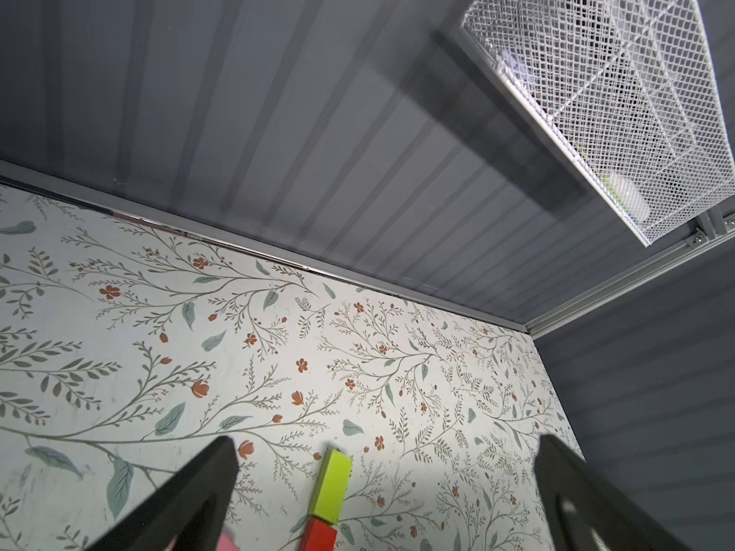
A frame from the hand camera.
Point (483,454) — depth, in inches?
It's about 20.2 in away.
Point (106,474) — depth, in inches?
It's about 10.1 in away.
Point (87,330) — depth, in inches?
It's about 11.7 in away.
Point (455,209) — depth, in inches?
It's about 19.7 in away.
